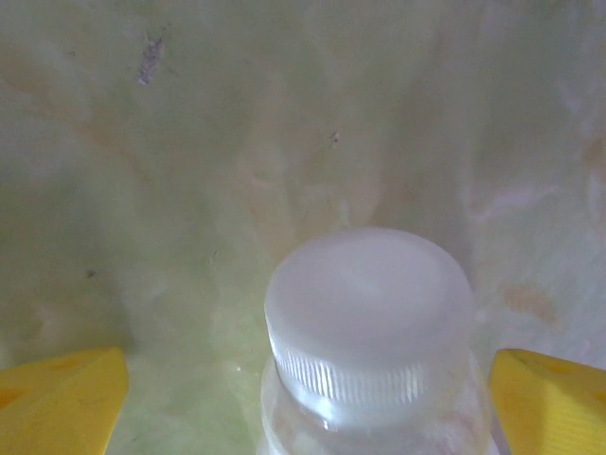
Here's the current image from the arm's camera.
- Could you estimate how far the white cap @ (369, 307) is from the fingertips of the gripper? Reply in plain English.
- Measured at the fingertips, my distance to the white cap @ (369, 307) is 0.029 metres.
